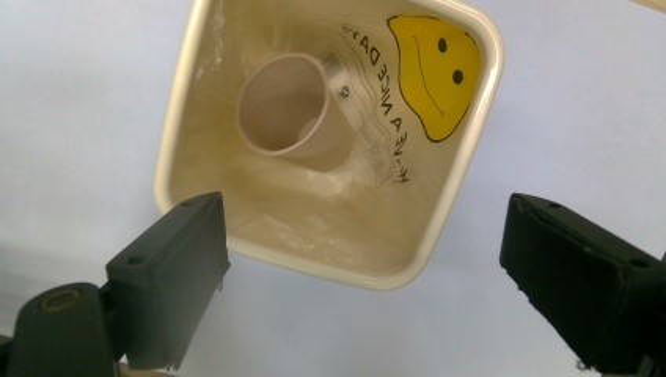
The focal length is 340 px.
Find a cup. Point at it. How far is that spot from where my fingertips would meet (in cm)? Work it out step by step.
Where the fingertips would meet: at (359, 208), depth: about 11.2 cm
Cup: at (294, 128), depth: about 31.1 cm
Ahead = object depth - fingertip depth = 31.1 - 11.2 = 19.9 cm
Right of the fingertips: about -4.3 cm
Down from the fingertips: about -6.1 cm
Distance = sqrt(ahead^2 + right^2 + down^2) = sqrt(19.9^2 + (-4.3)^2 + (-6.1)^2) = 21.3 cm
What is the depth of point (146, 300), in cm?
6.2
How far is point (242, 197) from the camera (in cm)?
24.5
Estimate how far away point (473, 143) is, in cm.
17.2
